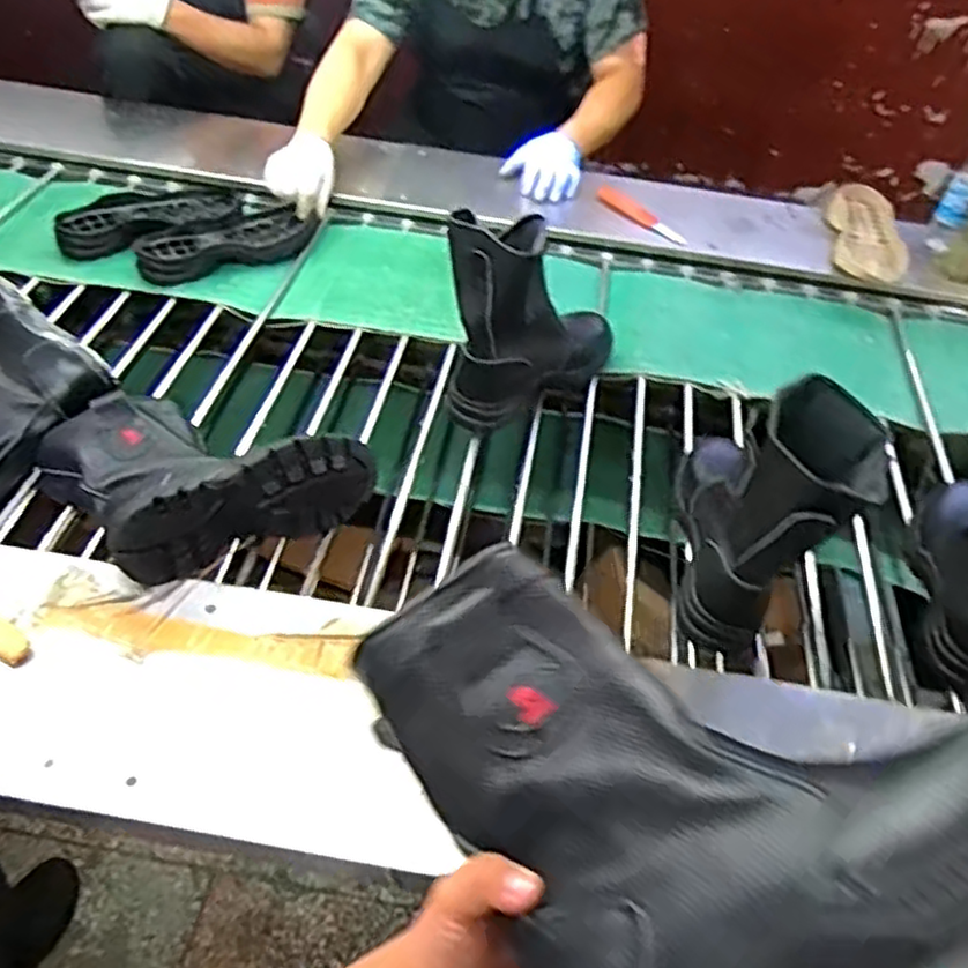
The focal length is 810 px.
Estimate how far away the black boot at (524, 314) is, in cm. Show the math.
Endpoints: (470, 211), (472, 430)
Physical span ≈ 28.5 cm
Span in the image = √((472 − 470)² + (430 − 211)²) = 219 px
Distance = focal length × physical span ÷ span in the image = 810 × 28.5 ÷ 219 = 105.4 cm
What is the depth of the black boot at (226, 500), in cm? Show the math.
Endpoints: (38, 450), (353, 515)
Physical span ≈ 36.3 cm
Span in the image = √((353 − 38)² + (515 − 450)²) = 322 px
Distance = focal length × physical span ÷ span in the image = 810 × 36.3 ÷ 322 = 91.3 cm
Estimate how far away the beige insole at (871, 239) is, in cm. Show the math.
Endpoints: (865, 185), (866, 282)
Physical span ≈ 17.6 cm
Span in the image = √((866 − 865)² + (282 − 185)²) = 97 px
Distance = focal length × physical span ÷ span in the image = 810 × 17.6 ÷ 97 = 147.0 cm
